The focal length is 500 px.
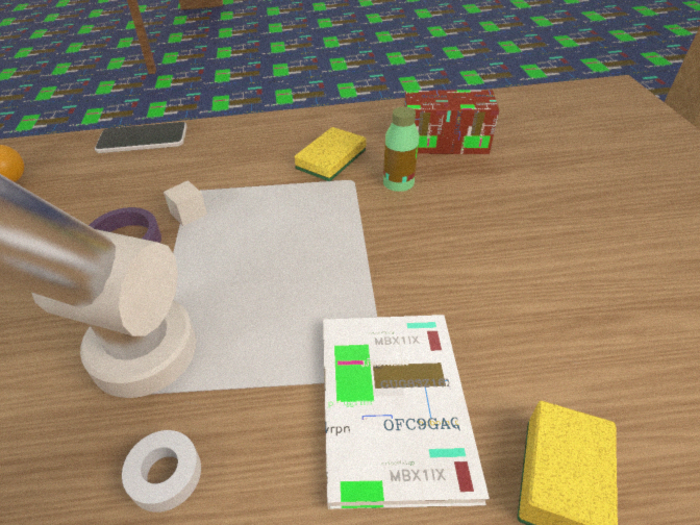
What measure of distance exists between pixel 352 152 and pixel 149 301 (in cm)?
43.0

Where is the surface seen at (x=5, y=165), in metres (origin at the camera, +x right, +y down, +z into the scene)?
(-0.521, -0.147, 0.712)

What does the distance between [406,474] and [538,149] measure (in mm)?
570

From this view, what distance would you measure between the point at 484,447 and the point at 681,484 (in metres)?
0.156

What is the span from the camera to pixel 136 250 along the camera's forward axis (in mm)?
405

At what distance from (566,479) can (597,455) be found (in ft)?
0.116

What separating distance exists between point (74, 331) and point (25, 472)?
6.31 inches

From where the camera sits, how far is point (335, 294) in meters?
0.582

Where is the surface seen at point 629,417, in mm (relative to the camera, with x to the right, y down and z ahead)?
(254, 142, 477)

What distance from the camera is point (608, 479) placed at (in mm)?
396

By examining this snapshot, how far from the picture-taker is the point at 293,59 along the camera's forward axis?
8.500ft

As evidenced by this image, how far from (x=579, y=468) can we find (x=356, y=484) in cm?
17.4

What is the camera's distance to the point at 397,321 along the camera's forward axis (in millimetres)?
535

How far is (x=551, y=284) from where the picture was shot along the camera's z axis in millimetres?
594

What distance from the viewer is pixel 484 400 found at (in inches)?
19.19

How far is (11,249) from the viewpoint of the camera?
0.299 metres

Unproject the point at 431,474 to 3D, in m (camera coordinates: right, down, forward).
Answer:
(0.067, 0.176, 0.420)

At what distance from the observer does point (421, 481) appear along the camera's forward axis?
41.6 centimetres
